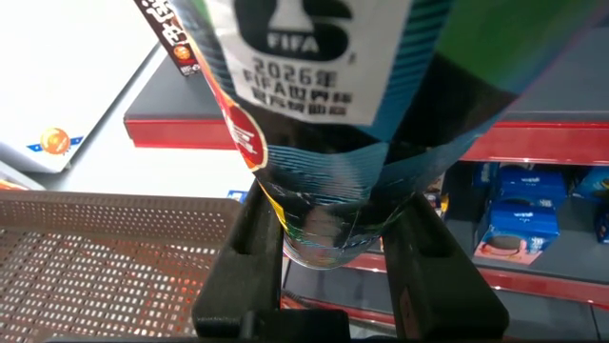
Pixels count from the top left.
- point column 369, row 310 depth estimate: 80.6 centimeters
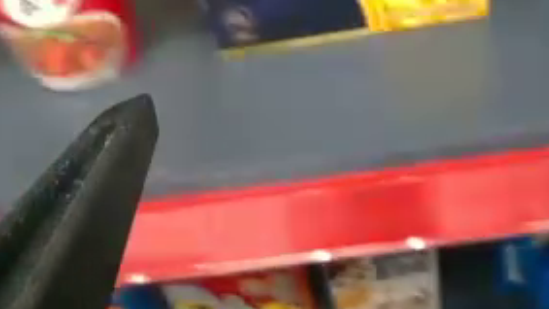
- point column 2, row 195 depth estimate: 30.8 centimeters
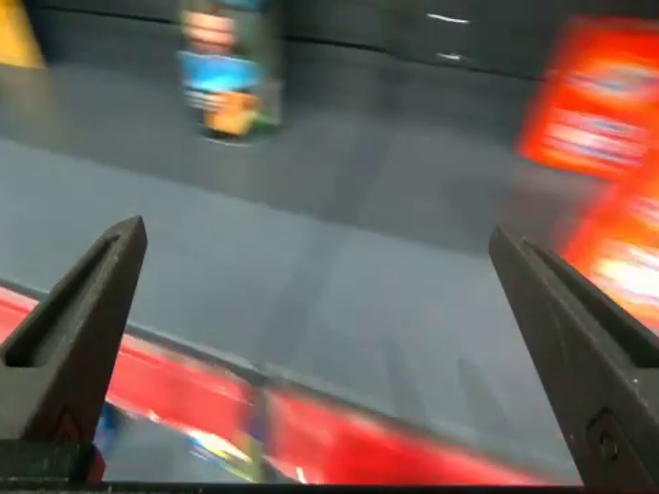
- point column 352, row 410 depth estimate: 22.8 centimeters
